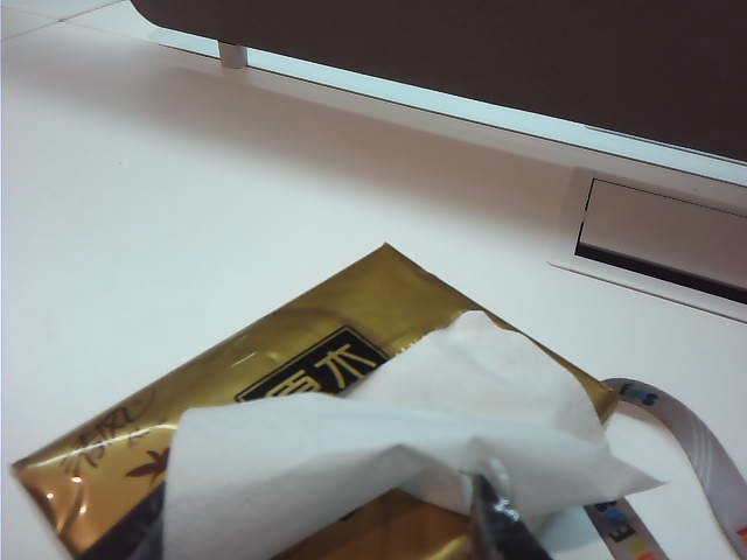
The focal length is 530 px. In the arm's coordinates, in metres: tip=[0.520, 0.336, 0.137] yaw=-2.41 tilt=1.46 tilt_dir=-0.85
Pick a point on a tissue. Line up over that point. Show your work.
Tissue: at (385, 448)
Spot straight below the gripper: (330, 493)
Offset right in the picture ≈ 0.009 m
Offset up in the picture ≈ 0.010 m
Picture right, in the arm's axes = (cos(yaw), sin(yaw)) = (cos(-2.41), sin(-2.41)) = (-0.744, -0.668)
Picture up, in the arm's axes = (-sin(yaw), cos(yaw)) = (0.668, -0.744)
Move = offset right × picture right + offset up × picture up = 0.009 × (-0.744, -0.668) + 0.010 × (0.668, -0.744) = (0.000, -0.013) m
Target = tip + move = (0.520, 0.336) + (0.000, -0.013) = (0.520, 0.323) m
Length of the move = √(0.000² + (-0.013)²) = 0.013 m
Lined up already (within 0.02 m)? 0.013 < 0.02, so yes
